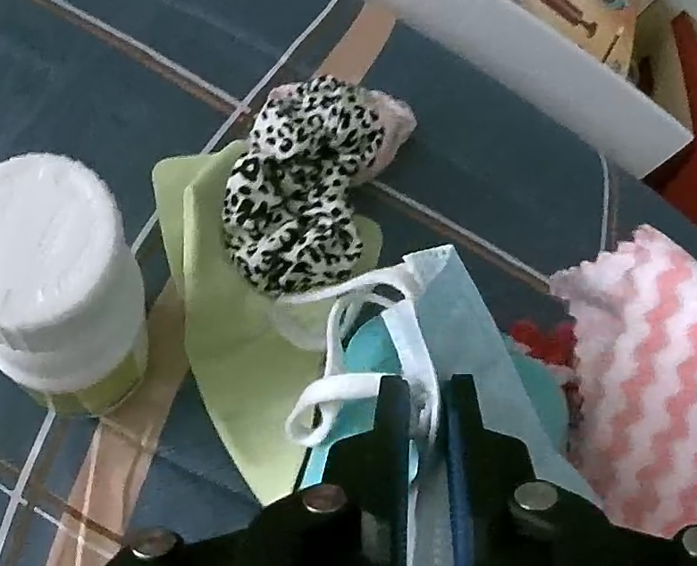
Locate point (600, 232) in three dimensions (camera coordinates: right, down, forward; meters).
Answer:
(0.171, -0.033, 0.346)

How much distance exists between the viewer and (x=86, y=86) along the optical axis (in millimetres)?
245

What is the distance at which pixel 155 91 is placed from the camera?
26.1 centimetres

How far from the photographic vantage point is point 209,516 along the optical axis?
0.646 feet

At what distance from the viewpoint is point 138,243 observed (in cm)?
22.9

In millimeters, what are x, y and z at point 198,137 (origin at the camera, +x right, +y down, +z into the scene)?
(-76, -71, 260)

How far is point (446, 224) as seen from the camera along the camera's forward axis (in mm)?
296

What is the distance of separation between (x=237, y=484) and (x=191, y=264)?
0.092 metres

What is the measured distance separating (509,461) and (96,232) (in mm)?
107

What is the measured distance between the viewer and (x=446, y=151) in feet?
1.052

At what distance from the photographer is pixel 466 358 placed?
12.9 cm

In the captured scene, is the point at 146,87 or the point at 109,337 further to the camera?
the point at 146,87

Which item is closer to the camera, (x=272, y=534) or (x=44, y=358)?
(x=272, y=534)

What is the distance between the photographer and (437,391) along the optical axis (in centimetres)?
12.2

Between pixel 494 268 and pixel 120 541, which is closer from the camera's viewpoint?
pixel 120 541

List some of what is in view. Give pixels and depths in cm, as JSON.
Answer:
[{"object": "white-capped jar", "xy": [42, 263], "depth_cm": 11.9}, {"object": "pale green sheet", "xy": [234, 335], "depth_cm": 22.7}, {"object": "blue face mask", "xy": [466, 344], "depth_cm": 13.1}]

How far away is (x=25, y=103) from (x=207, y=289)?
0.444ft
